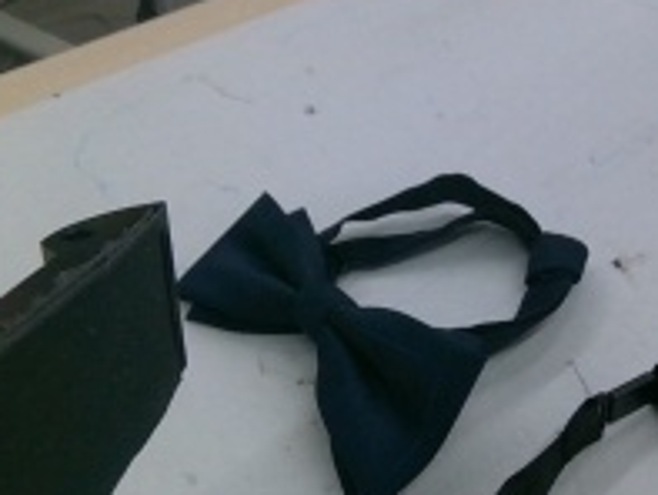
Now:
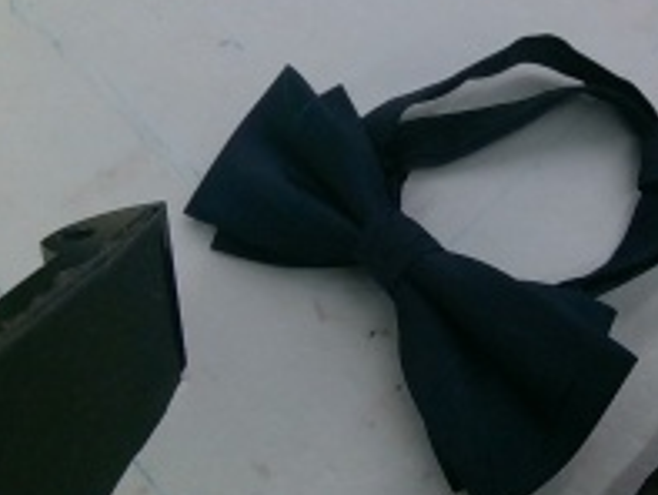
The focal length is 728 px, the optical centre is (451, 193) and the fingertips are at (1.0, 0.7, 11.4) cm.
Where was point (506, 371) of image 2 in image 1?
[394, 385]
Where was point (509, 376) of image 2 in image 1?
[396, 389]
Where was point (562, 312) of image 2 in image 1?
[437, 331]
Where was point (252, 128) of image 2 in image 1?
[232, 234]
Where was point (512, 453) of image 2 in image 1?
[394, 453]
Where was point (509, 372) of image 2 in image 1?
[396, 386]
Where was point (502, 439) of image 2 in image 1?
[387, 443]
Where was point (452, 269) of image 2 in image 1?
[364, 315]
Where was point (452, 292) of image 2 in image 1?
[360, 328]
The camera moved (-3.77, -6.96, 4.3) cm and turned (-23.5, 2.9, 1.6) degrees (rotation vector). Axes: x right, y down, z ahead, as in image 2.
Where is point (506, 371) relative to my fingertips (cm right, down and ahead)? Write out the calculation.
Match in image 1: (394, 385)
Lens distortion: small
Corrected for the turn = (394, 385) rotated by (23.5, -2.9, -1.6) degrees = (359, 83)
Shift in y = 83 - 371 = -288 px
Pixels from centre = 83 - 193 = -110 px
Depth = (focal length × move down - pixels from centre × move ahead) / shift = (728 × (-6.96) - (-110) × 4.3) / (-288) = (-5066.88 - (-473)) / (-288) = -4593.88 / (-288) = 16.0 cm
Right of the camera = (x - centre x) × depth / focal length = (506 - 451) × 16.0 / 728 = 1.2 cm
Down from the camera = (y - centre y) × depth / focal length = (371 - 193) × 16.0 / 728 = 3.9 cm
From the fingertips = (right, down, depth) - fingertips = (1.2, 3.9, 16.0) - (1.0, 0.7, 11.4) = (0.2, 3.2, 4.6) cm
Between the fingers? no
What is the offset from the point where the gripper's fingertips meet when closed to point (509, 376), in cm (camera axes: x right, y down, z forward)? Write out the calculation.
Match in image 1: (396, 389)
Lens distortion: small
Corrected for the turn = (396, 389) rotated by (23.5, -2.9, -1.6) degrees = (361, 87)
Shift in y = 87 - 376 = -289 px
Pixels from centre = 87 - 193 = -106 px
Depth = (focal length × move down - pixels from centre × move ahead) / shift = (728 × (-6.96) - (-106) × 4.3) / (-289) = (-5066.88 - (-455.8)) / (-289) = -4611.08 / (-289) = 16.0 cm
Right of the camera = (x - centre x) × depth / focal length = (509 - 451) × 16.0 / 728 = 1.3 cm
Down from the camera = (y - centre y) × depth / focal length = (376 - 193) × 16.0 / 728 = 4.0 cm
From the fingertips = (right, down, depth) - fingertips = (1.3, 4.0, 16.0) - (1.0, 0.7, 11.4) = (0.3, 3.3, 4.6) cm
Between the fingers? no
